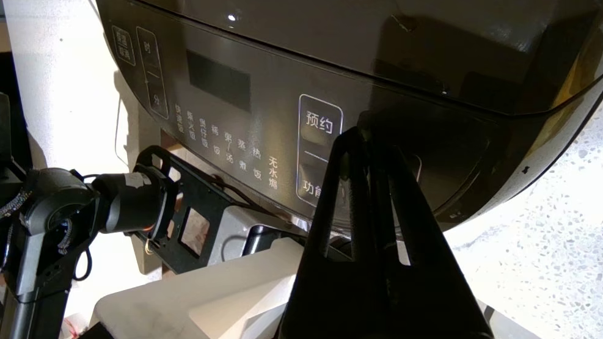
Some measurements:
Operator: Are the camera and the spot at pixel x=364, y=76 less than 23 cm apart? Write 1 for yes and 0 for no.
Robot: 1
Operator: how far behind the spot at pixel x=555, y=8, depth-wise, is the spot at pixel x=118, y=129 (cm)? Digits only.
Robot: 63.7
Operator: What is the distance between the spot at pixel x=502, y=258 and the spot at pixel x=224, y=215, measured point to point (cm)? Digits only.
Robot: 31.4
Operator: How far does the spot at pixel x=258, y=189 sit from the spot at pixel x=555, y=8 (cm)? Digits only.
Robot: 13.4
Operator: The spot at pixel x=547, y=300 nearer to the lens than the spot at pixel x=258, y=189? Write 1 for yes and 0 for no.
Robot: 0
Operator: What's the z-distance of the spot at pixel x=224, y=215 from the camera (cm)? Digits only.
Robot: 48.9
